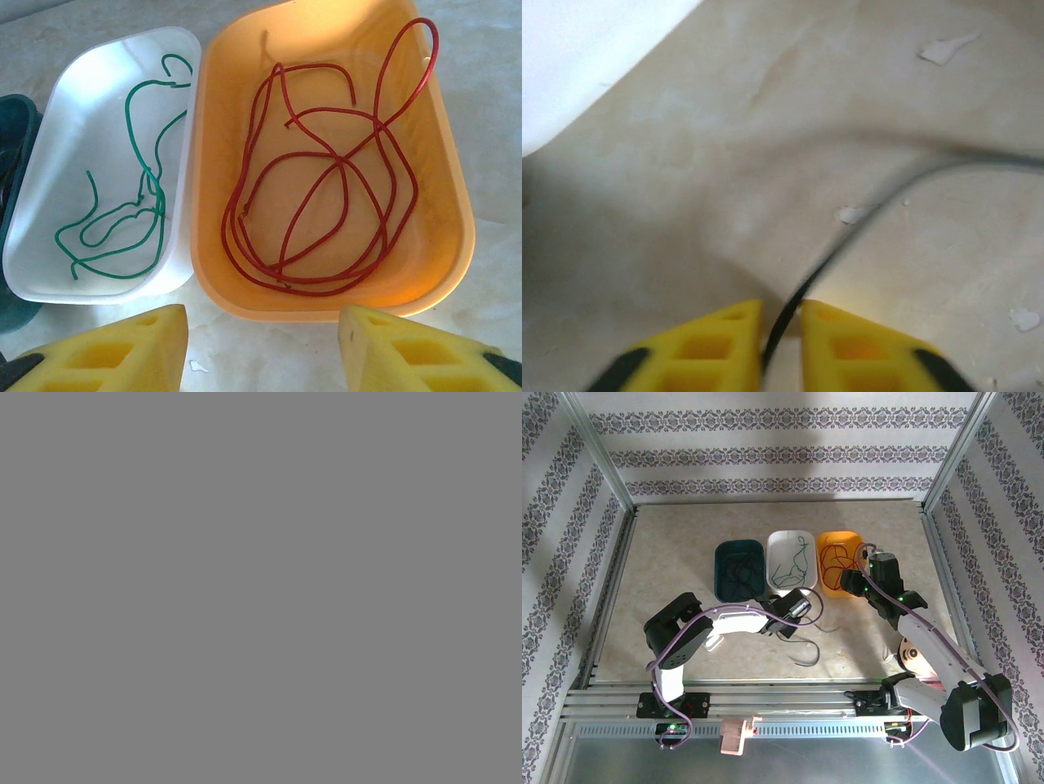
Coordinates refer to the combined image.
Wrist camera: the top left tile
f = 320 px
How far is the glossy orange tray at (457, 245) displaced sideways from the gripper fingers?
Answer: right by 103 mm
Teleop check — nudging the hand 31 mm forward, would it still be short of the glossy orange tray at (457, 245)? (Y/N)
Answer: Y
